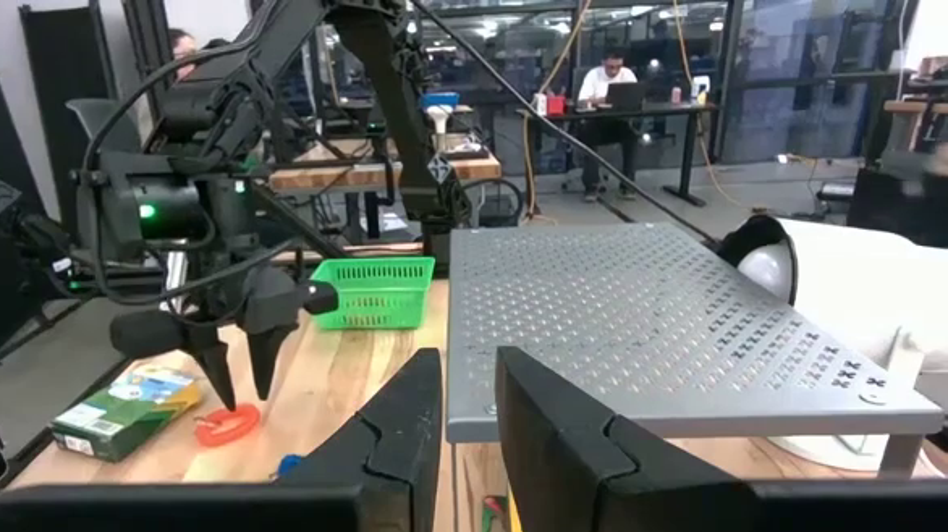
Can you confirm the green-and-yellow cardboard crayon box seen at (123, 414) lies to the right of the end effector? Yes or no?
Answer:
no
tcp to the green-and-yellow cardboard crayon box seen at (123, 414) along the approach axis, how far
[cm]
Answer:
28.3 centimetres
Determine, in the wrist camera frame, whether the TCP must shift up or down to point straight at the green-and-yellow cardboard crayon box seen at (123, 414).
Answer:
down
